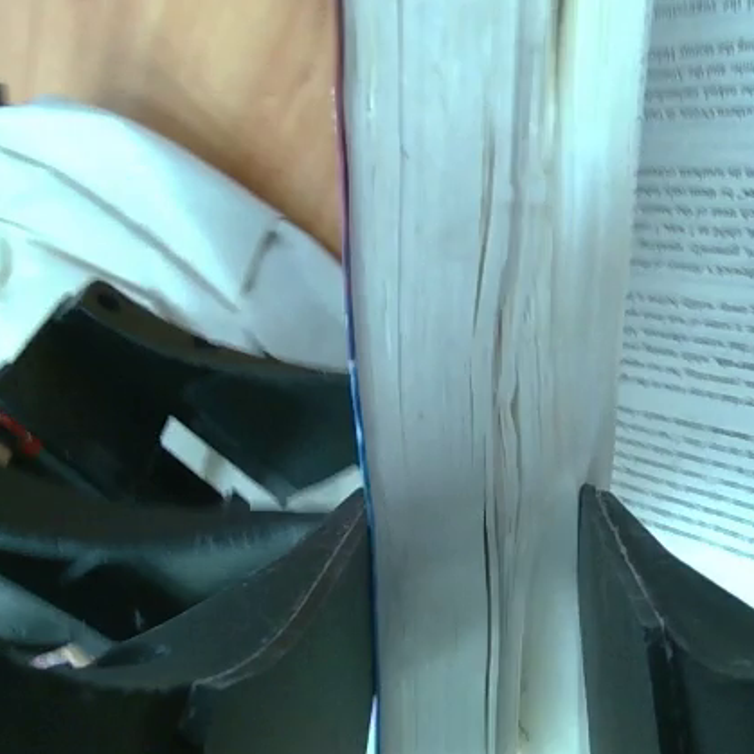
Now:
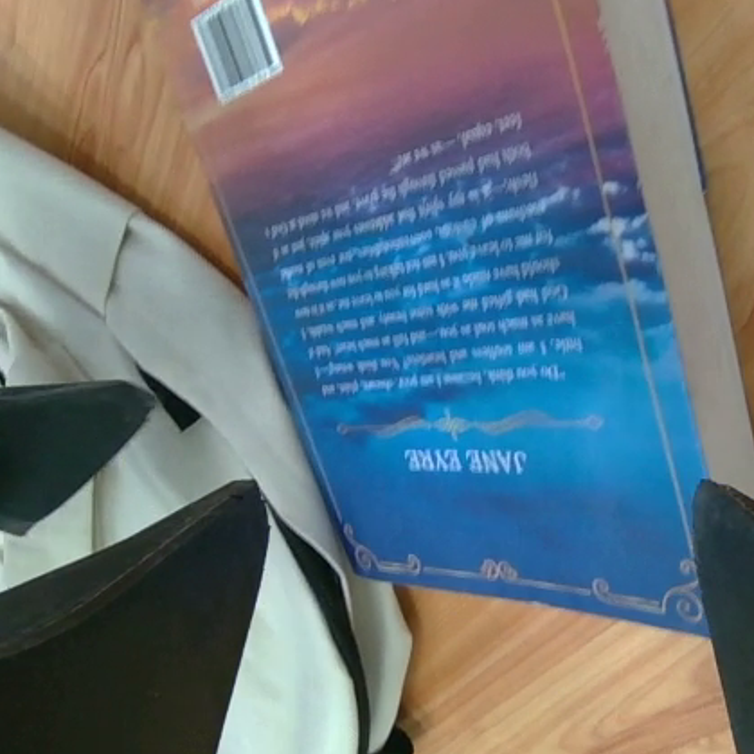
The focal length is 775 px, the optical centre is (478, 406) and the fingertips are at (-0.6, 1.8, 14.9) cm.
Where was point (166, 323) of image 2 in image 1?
[293, 317]
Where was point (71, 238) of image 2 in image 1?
[218, 239]
